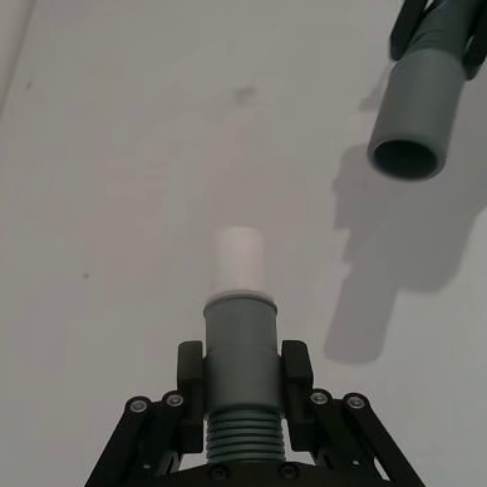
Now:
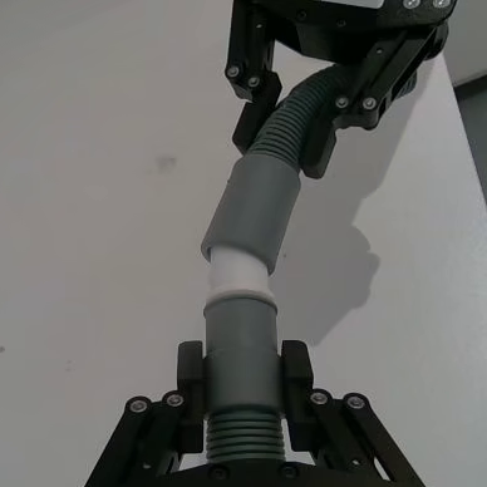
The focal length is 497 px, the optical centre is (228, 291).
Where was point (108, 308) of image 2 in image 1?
[195, 236]
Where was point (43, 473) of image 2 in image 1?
[134, 384]
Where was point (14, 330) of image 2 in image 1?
[107, 255]
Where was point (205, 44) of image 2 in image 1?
out of view
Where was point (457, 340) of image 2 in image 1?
out of view
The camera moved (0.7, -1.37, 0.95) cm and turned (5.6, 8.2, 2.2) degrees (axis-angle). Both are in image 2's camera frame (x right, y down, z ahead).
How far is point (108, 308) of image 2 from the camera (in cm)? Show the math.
Match in image 1: (195, 236)
Lens distortion: small
With the camera's turn undone = (195, 236) rotated by (-5.6, -8.2, -2.2) degrees = (122, 287)
Shift in y = 287 - 308 = -21 px
Pixels from centre = 287 - 291 = -4 px
Depth = (focal length * move down - pixels from centre * move ahead) / shift = (497 * (-1.37) - (-4) * 0.95) / (-21) = (-680.89 - (-3.8)) / (-21) = -677.09 / (-21) = 32.2 cm
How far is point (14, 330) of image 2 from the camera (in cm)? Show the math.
Match in image 1: (107, 255)
Lens distortion: small
With the camera's turn undone = (107, 255) rotated by (-5.6, -8.2, -2.2) degrees = (28, 309)
Shift in y = 309 - 330 = -21 px
Pixels from centre = 309 - 291 = 18 px
Depth = (focal length * move down - pixels from centre * move ahead) / shift = (497 * (-1.37) - 18 * 0.95) / (-21) = (-680.89 - 17.1) / (-21) = -697.99 / (-21) = 33.2 cm
